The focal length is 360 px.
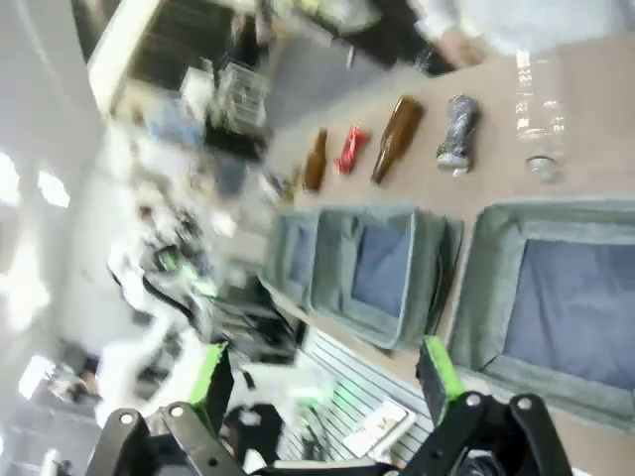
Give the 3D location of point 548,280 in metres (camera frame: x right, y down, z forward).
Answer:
(0.295, 0.045, 0.391)

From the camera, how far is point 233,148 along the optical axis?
166.68 inches

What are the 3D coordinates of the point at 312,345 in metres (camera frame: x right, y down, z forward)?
(-0.017, 0.322, 1.113)

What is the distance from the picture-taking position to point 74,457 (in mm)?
2629

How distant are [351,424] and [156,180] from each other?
5009mm

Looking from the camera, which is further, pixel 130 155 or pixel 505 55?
pixel 130 155

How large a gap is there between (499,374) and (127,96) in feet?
19.003

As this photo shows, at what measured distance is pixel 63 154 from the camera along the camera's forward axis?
11.063ft

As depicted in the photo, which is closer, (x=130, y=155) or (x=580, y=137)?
(x=580, y=137)

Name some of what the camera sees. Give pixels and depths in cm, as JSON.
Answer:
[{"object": "black can", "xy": [456, 130], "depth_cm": 54.9}]

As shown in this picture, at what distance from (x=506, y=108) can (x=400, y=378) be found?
0.494 meters

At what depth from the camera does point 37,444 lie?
2.444m

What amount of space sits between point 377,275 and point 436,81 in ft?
1.401

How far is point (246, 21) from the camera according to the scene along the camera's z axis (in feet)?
14.570

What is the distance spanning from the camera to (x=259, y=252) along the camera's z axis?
257.7cm

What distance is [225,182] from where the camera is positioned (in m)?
2.350

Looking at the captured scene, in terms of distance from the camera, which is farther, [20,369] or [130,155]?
[130,155]

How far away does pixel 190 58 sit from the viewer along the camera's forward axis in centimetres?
492.0
